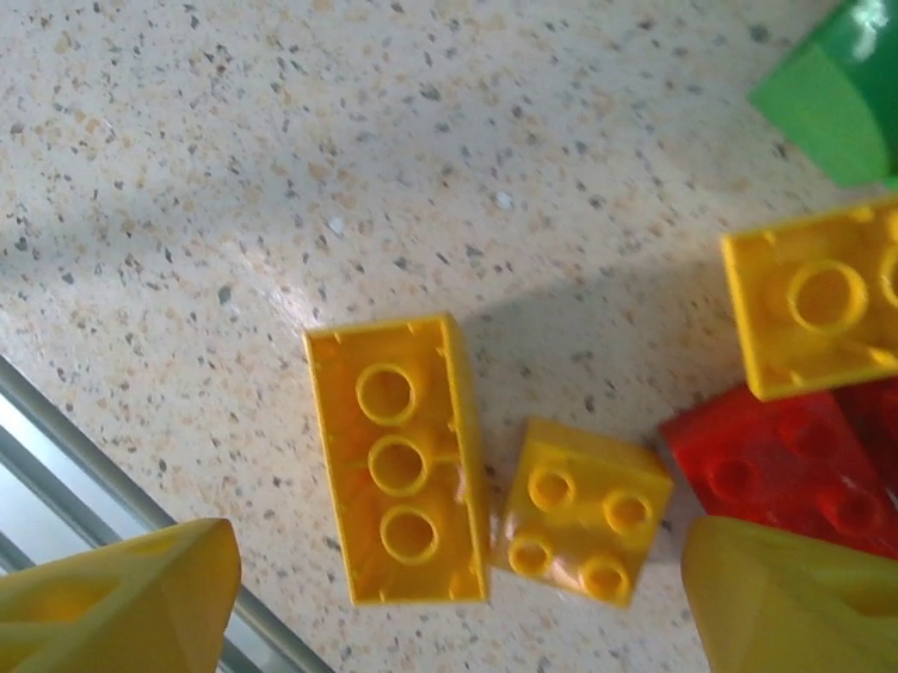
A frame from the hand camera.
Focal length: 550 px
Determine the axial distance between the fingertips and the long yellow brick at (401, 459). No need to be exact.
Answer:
Around 3 cm.
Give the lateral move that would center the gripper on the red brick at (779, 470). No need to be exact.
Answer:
Right: 6 cm.
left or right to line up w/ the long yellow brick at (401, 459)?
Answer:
Left.
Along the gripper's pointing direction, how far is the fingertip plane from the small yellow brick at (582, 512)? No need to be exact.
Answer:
Around 2 cm.
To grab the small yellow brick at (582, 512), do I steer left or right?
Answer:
Right.
